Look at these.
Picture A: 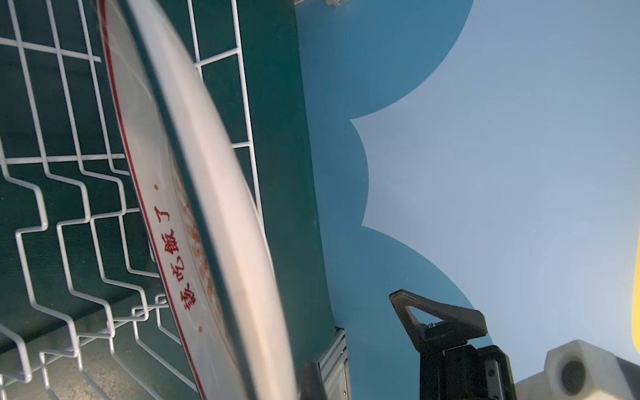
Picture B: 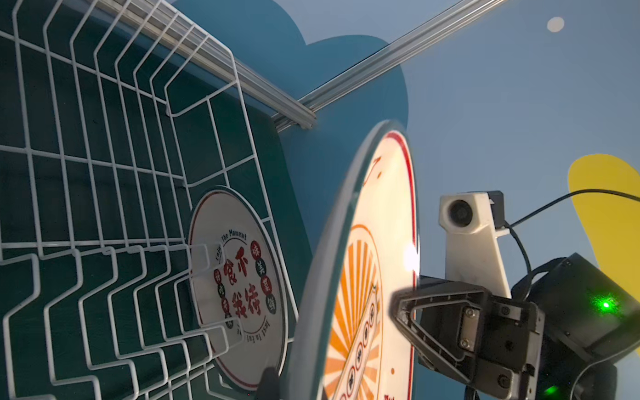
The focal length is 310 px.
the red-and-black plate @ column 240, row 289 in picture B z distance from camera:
304 mm
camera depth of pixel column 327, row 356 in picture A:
689 mm
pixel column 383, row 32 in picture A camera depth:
582 mm
